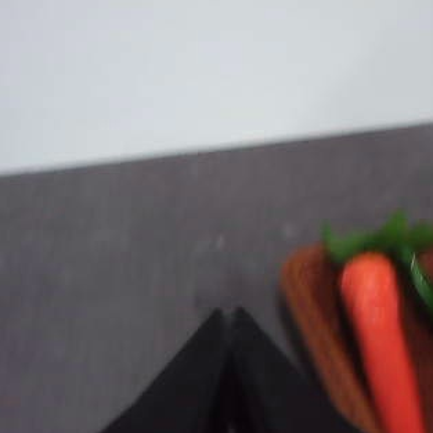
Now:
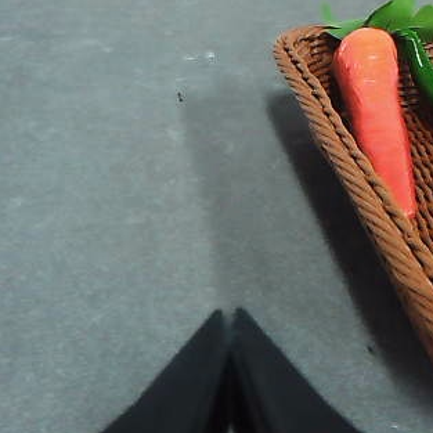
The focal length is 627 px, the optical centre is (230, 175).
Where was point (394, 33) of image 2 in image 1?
[391, 251]
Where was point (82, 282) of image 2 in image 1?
out of view
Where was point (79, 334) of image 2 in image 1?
out of view
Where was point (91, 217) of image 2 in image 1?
out of view
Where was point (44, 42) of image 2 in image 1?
[65, 238]
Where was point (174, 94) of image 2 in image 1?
[191, 299]
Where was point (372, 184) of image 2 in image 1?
out of view
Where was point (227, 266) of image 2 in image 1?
out of view
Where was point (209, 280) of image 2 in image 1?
out of view
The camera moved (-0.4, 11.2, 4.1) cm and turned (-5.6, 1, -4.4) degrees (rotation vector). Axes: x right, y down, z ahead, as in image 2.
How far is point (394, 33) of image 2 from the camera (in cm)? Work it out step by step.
In image 1: (391, 251)
Lens distortion: small
With the camera's turn undone = (391, 251) rotated by (5.6, -1, 4.4) degrees = (374, 201)
Disparity in y = 201 - 33 = 168 px
Pixels from centre = 201 - 175 = 26 px
Depth = (focal length * move down - pixels from centre * move ahead) / disparity = (627 * 11.2 - 26 * 4.1) / 168 = (7022.4 - 106.6) / 168 = 6915.8 / 168 = 41.2 cm
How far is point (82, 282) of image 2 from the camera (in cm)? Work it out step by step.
In image 1: out of view, so can't triangulate
Estimated depth ≈ 31.1 cm
